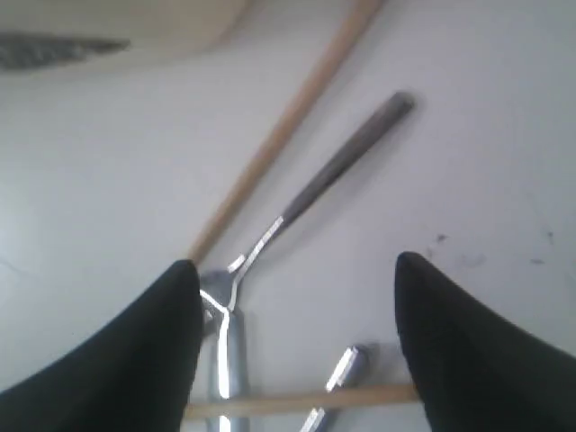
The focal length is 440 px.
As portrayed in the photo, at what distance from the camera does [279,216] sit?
19.9 centimetres

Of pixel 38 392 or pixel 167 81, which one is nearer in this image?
pixel 38 392

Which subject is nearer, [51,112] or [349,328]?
[349,328]

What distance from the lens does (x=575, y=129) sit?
169 millimetres

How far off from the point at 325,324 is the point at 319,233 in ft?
0.126

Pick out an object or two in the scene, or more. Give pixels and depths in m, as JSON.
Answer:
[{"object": "chopstick", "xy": [288, 127], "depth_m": 0.202}]

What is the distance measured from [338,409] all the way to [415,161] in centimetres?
10.7

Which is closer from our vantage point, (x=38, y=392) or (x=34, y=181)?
(x=38, y=392)

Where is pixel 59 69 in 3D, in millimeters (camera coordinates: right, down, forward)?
(-123, -68, 242)

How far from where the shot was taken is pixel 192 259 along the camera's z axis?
0.208m

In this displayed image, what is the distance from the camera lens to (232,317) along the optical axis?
20.0 cm

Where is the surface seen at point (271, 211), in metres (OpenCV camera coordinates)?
(-0.007, 0.007, 0.201)

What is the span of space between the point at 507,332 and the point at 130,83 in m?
0.208

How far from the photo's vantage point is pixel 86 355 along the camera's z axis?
0.247ft

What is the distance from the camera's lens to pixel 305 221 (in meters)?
0.196

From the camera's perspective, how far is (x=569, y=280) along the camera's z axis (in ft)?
0.543

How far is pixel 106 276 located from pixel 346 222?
122 mm

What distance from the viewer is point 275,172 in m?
0.202
